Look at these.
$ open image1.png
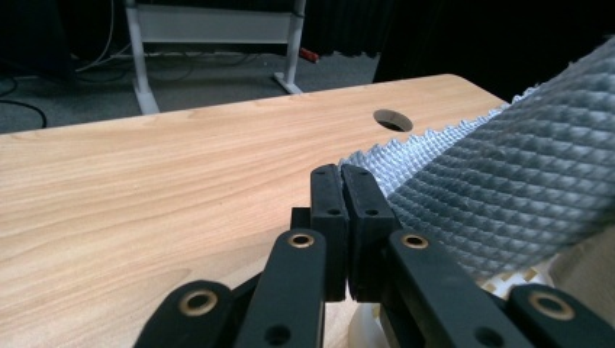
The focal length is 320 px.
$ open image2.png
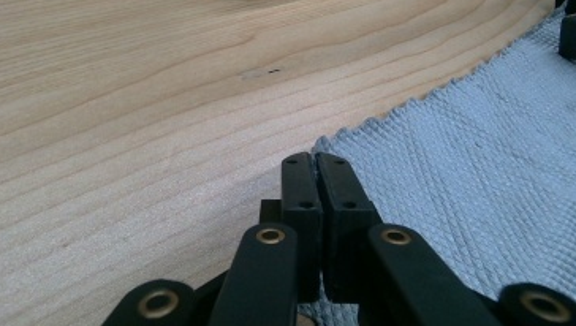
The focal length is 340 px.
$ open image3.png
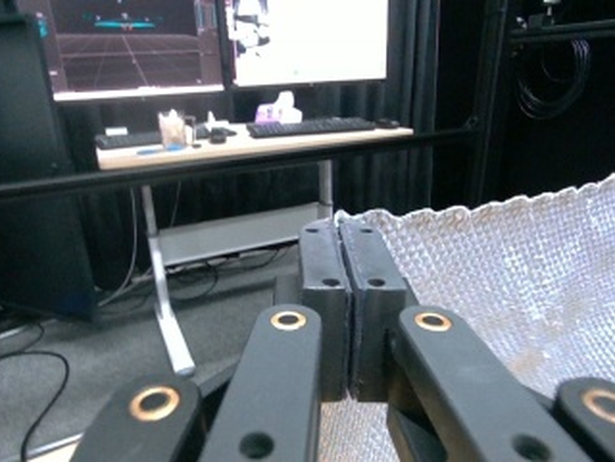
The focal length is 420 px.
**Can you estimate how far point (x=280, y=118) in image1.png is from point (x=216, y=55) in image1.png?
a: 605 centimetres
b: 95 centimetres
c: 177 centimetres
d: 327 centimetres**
c: 177 centimetres

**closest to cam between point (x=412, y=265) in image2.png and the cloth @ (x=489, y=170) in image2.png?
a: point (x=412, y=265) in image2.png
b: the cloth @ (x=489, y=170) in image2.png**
a: point (x=412, y=265) in image2.png

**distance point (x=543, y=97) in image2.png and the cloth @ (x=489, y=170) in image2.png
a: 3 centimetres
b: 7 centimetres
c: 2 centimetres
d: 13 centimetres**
b: 7 centimetres

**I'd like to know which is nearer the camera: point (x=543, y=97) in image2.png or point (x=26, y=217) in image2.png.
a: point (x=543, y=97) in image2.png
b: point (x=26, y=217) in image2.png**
b: point (x=26, y=217) in image2.png

